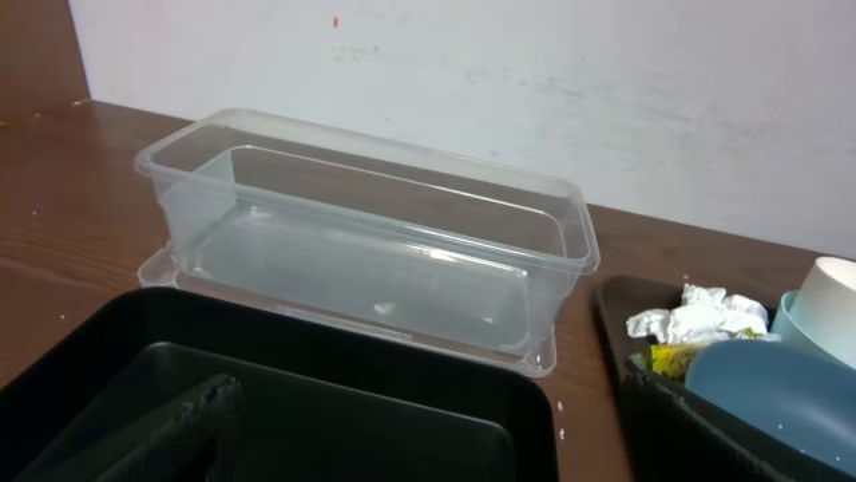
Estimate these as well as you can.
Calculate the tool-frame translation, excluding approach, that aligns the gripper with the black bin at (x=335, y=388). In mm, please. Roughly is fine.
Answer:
Left: 62 mm, then down: 139 mm
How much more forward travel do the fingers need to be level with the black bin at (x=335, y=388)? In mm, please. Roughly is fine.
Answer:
141 mm
